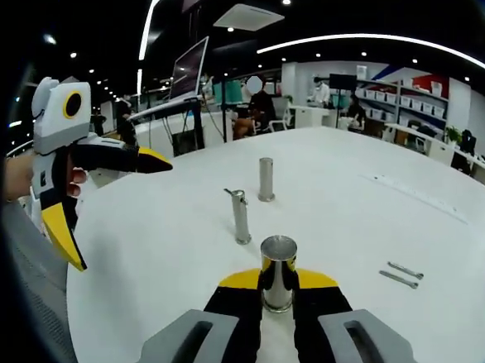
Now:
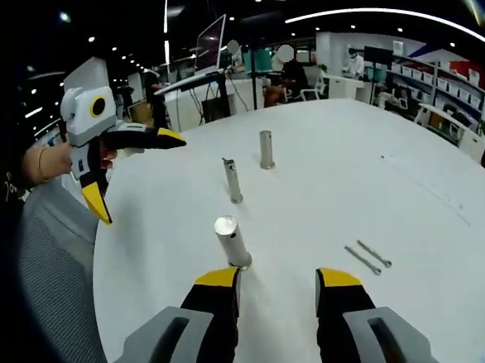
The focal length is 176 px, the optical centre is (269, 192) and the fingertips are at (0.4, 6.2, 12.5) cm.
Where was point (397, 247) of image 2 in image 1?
[422, 258]
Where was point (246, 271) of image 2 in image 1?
[282, 314]
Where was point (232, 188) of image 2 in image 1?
[240, 226]
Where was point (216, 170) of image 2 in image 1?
[208, 205]
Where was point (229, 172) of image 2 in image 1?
[238, 206]
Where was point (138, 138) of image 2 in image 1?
[114, 156]
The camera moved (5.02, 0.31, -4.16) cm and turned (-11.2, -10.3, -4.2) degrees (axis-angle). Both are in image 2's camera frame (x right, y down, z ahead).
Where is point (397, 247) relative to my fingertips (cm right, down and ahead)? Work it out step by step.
Match in image 1: (422, 258)
Lens distortion: too large to triangulate
Depth ≈ 16.7 cm
Right of the camera ≈ 16.0 cm
Down from the camera ≈ 6.9 cm
From the fingertips = (right, down, depth) − fingertips = (16.0, 6.9, 16.7) − (0.4, 6.2, 12.5) = (15.6, 0.7, 4.2) cm
Between the fingers? no
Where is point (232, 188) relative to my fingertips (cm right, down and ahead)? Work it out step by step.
Match in image 1: (240, 226)
Lens distortion: small
Without the rotation = (240, 226) rotated by (11.2, 10.3, 4.2) degrees = (271, 190)
Shift in x = 271 − 232 = 39 px
Pixels from centre = 271 − 269 = 2 px
Depth = (focal length × move right − pixels from centre × move ahead) / shift = (176 × 5.02 − 2 × (-4.16)) / 39 = (883.52 − (-8.32)) / 39 = 891.84 / 39 = 22.9 cm
Right of the camera = (x − centre x) × depth / focal length = (232 − 269) × 22.9 / 176 = -4.8 cm
Down from the camera = (y − centre y) × depth / focal length = (188 − 192) × 22.9 / 176 = -0.5 cm
From the fingertips = (right, down, depth) − fingertips = (-4.8, -0.5, 22.9) − (0.4, 6.2, 12.5) = (-5.2, -6.7, 10.4) cm
Between the fingers? no
